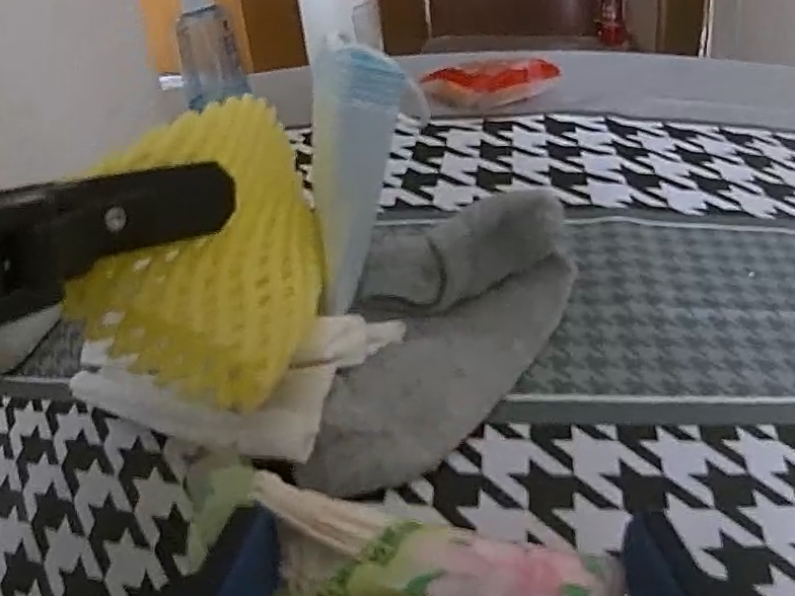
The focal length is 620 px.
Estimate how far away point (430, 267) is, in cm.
19.3
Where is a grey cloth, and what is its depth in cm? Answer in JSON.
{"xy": [479, 291], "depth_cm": 20.6}
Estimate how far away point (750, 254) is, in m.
0.230
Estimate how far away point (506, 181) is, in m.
0.288
